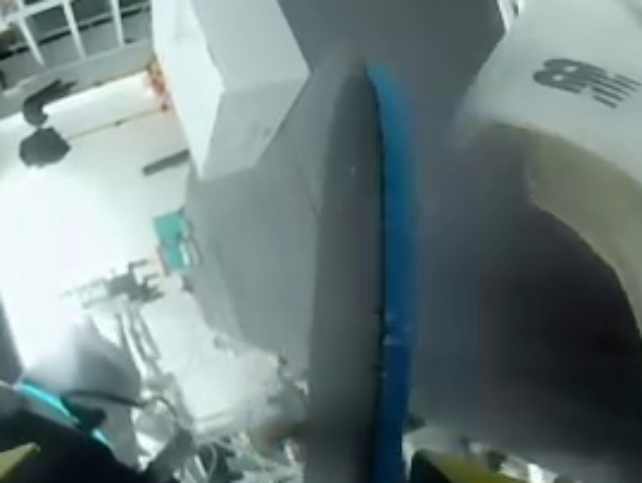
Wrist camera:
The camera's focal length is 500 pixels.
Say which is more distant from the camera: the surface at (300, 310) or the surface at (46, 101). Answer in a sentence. Of the surface at (300, 310) and the surface at (46, 101), the more remote from the camera is the surface at (46, 101).
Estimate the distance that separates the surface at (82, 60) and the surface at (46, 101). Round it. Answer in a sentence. Between the surface at (82, 60) and the surface at (46, 101), the distance is 23 inches.
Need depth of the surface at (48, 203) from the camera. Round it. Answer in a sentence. The camera is separated from the surface at (48, 203) by 175 inches.
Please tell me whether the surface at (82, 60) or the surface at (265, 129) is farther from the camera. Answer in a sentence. Depth comparison of the surface at (82, 60) and the surface at (265, 129): the farther is the surface at (82, 60).
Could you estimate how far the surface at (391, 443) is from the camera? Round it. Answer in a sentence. The z-distance from the camera to the surface at (391, 443) is 3 inches.
